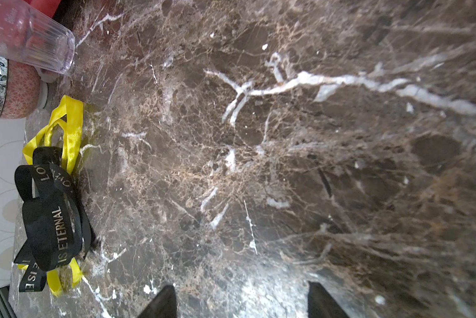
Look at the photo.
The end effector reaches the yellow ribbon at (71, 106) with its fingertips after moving 24 centimetres left, 4 centimetres up and 23 centimetres forward.
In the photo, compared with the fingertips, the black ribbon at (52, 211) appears higher.
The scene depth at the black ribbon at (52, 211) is 31 centimetres.
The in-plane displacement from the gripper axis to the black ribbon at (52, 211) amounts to 28 centimetres left and 9 centimetres down.
